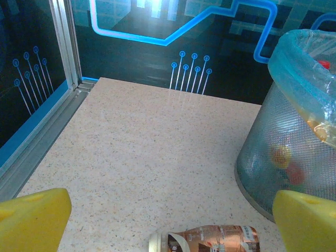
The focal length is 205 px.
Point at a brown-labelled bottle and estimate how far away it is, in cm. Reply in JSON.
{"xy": [215, 239], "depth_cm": 29.7}
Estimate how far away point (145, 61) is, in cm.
63.4
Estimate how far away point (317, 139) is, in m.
0.25
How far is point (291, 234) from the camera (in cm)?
8.0
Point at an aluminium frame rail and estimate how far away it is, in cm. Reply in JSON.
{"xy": [66, 47], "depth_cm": 59.2}
